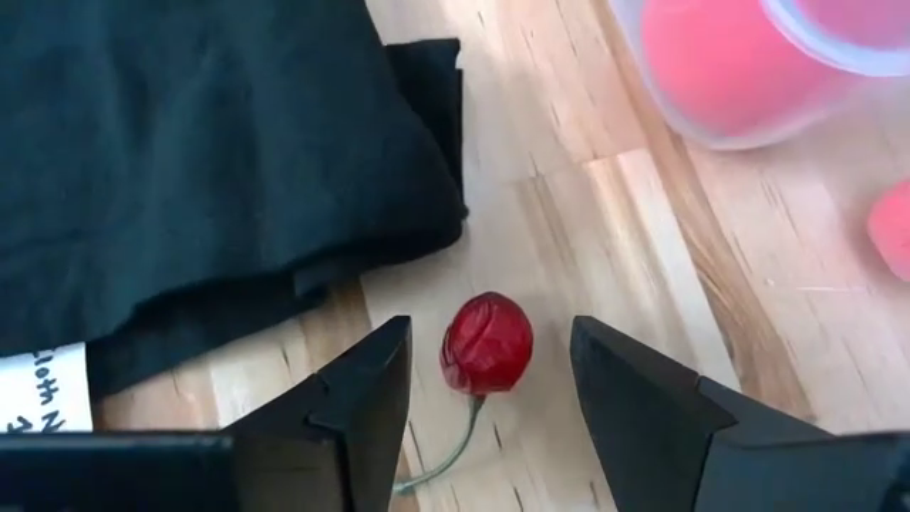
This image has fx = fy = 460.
**Edge to edge, how wide is the small red cherry?**
Roughly 21 millimetres

**the depth at the black cloth?**
Roughly 111 millimetres

**What is the distance between the black cloth seen at column 186, row 157 and the small red cherry seen at column 485, row 343, measured point to point?**
Roughly 85 millimetres

